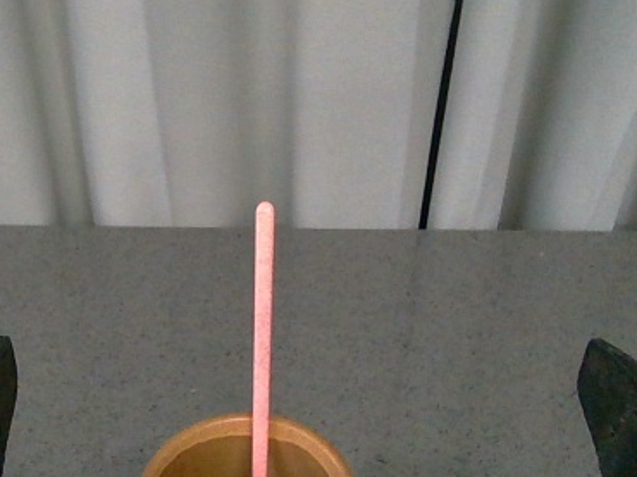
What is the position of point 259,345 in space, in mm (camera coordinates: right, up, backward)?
(-23, -40, -260)

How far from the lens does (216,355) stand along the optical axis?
503 mm

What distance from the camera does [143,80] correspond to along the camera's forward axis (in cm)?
55.4

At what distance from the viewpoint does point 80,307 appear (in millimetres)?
539

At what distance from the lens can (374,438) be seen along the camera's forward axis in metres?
0.450

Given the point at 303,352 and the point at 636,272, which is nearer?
the point at 303,352

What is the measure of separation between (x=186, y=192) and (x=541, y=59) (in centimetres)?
33.8

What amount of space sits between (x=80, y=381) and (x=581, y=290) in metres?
0.412

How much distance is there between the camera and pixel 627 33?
0.583m

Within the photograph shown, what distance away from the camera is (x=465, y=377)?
1.652 ft

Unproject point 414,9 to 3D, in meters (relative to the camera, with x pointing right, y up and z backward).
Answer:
(0.074, 0.181, -0.545)

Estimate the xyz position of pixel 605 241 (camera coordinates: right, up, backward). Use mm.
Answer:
(262, -2, -673)

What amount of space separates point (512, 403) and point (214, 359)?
0.677ft

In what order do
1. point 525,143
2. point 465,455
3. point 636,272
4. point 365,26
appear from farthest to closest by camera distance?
point 525,143
point 636,272
point 365,26
point 465,455

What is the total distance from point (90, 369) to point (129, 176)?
0.204m

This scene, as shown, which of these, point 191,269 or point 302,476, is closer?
point 302,476

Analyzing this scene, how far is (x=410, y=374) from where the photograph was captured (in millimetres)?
502

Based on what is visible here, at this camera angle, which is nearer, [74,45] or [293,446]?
[293,446]

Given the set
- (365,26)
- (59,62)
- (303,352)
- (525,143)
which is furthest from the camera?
(525,143)

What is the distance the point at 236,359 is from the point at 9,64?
313 mm

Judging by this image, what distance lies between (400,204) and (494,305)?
0.132 metres

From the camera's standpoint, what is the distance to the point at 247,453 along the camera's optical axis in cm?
28.5

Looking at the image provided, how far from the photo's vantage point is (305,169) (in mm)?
630
